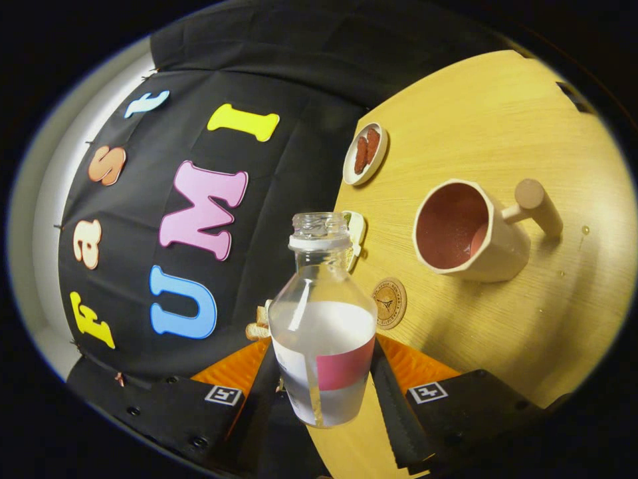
Q1. Please tell me the depth of the round cork coaster located at (x=389, y=303) as seen from the camera. Give it in cm.
A1. Maybe 36.0 centimeters.

Q2. For the log: distance between the beige cup located at (x=471, y=231) and the small white dish located at (x=365, y=153)? Give it in cm.
A2. That's roughly 47.9 centimeters.

Q3. Depth reading at the small white dish located at (x=365, y=153)? Give it in cm.
A3. Close to 60.2 centimeters.

